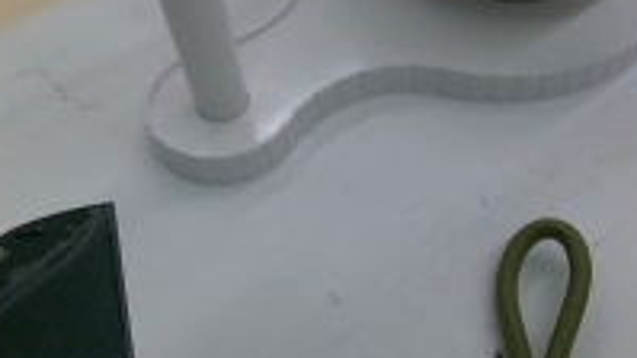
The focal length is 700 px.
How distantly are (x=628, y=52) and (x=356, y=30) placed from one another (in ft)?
0.37

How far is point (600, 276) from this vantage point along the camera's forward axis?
0.23 metres

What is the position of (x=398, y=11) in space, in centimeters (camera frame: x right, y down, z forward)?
(3.4, -7.0, 28.9)

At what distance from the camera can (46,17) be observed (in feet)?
1.04

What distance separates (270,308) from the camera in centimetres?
23.0

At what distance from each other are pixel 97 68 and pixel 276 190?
0.327 feet

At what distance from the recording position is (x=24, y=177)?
0.27 meters

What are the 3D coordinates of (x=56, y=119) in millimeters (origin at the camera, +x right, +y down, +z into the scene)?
(-102, -23, 283)

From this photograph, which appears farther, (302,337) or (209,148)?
(209,148)

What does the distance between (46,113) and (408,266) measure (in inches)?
6.18

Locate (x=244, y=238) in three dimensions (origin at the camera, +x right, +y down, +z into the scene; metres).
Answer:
(-0.025, 0.021, 0.246)

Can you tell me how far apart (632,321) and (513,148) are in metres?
0.08

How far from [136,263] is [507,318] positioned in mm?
126

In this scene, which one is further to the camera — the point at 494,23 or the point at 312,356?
the point at 494,23

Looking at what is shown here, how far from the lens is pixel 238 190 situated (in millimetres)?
258

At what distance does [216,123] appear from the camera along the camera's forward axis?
261 mm

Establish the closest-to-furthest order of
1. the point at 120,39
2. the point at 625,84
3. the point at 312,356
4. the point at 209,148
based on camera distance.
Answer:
1. the point at 312,356
2. the point at 209,148
3. the point at 625,84
4. the point at 120,39

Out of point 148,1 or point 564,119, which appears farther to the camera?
point 148,1

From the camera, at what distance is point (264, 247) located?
244 millimetres

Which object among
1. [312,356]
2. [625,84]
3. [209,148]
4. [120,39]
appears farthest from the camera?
[120,39]

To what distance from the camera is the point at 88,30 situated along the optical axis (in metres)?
0.31

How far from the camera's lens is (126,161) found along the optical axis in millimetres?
269
